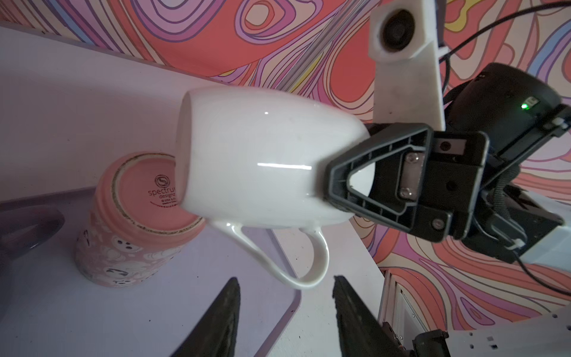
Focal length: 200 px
Between the green light seen at (524,106) and pixel (214,196), the lens is nearest to pixel (214,196).
When pixel (133,215) and pixel (265,341) are compared by distance to the camera, the closer is pixel (133,215).
The camera is separated from pixel (404,194) by 13 cm.
In this photo, of pixel (56,211) and pixel (235,148), the more distant one is pixel (56,211).
